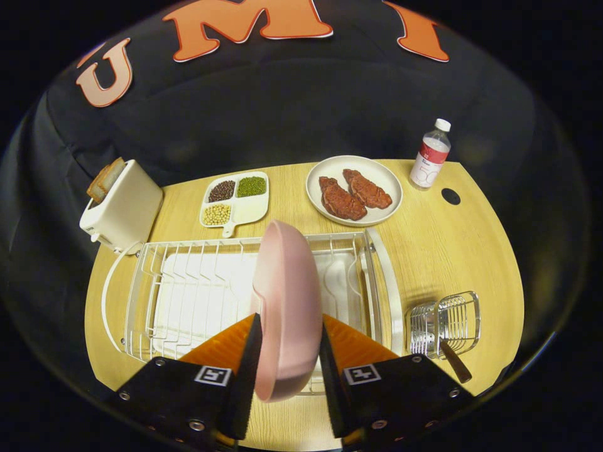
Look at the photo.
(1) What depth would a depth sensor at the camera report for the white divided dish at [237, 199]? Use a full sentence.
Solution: Looking through the camera, the white divided dish at [237, 199] is about 40.8cm away.
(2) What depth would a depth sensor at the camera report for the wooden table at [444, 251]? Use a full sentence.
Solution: Looking through the camera, the wooden table at [444, 251] is about 30.9cm away.
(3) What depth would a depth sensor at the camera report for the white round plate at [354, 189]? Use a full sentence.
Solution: Looking through the camera, the white round plate at [354, 189] is about 38.9cm away.
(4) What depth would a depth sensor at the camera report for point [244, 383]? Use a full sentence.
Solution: Looking through the camera, point [244, 383] is about 6.3cm away.
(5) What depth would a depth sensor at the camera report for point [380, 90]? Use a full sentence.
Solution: Looking through the camera, point [380, 90] is about 34.7cm away.
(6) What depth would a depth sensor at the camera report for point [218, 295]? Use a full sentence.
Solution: Looking through the camera, point [218, 295] is about 29.1cm away.
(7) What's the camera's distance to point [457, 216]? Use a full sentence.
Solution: The depth at point [457, 216] is 35.1cm.
